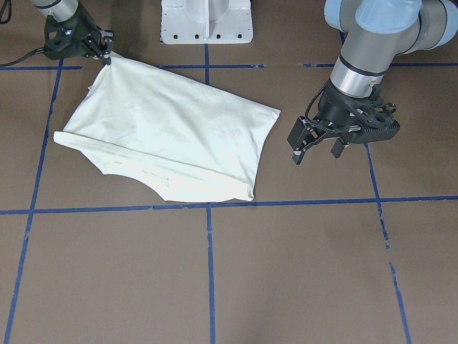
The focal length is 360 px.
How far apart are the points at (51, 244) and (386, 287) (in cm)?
72.7
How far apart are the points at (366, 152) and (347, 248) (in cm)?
25.0
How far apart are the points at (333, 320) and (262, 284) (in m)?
0.16
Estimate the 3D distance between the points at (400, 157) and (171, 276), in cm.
62.6
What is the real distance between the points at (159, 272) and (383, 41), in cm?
61.2
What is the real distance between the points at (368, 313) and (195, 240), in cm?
39.7
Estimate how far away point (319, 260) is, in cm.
79.1
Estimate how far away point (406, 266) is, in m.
0.79
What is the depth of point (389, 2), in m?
0.46
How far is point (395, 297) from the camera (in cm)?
76.5
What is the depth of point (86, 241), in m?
0.79
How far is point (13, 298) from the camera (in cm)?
73.3
